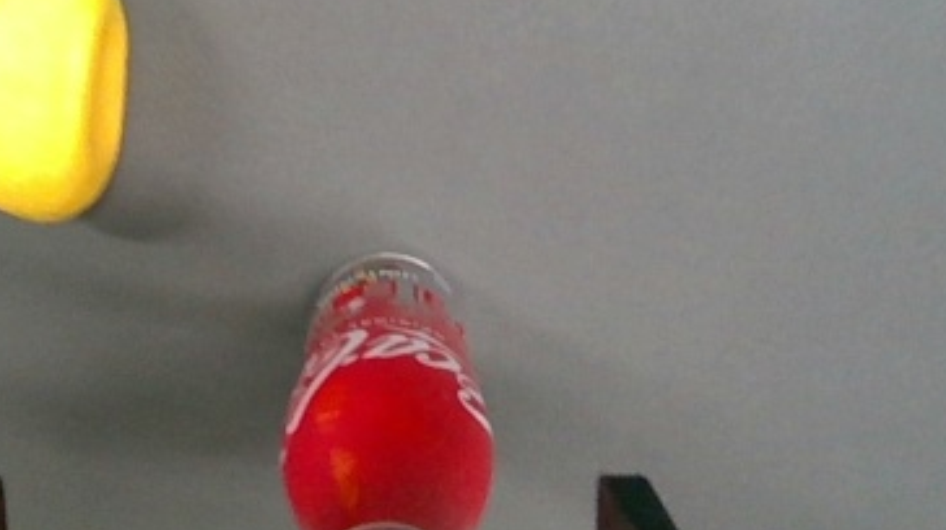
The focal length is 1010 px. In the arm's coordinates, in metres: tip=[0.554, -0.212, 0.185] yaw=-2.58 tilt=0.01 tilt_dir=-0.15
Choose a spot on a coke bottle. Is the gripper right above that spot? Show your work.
Coke bottle: at (383, 429)
Going straight down, the gripper lands at: (330, 247)
Offset right in the picture ≈ 0.015 m
Offset up in the picture ≈ -0.010 m
Picture right, in the arm's axes = (cos(yaw), sin(yaw)) = (cos(-2.58), sin(-2.58)) = (-0.846, -0.533)
Picture up, in the arm's axes = (-sin(yaw), cos(yaw)) = (0.533, -0.846)
Move = offset right × picture right + offset up × picture up = 0.015 × (-0.846, -0.533) + (-0.010) × (0.533, -0.846) = (-0.018, 0.000) m
New position = tip + move = (0.554, -0.212) + (-0.018, 0.000) = (0.536, -0.212) m
Distance to move = √((-0.018)² + 0.000²) = 0.018 m
Lined up (within 0.02 m)? 0.018 < 0.02, so yes
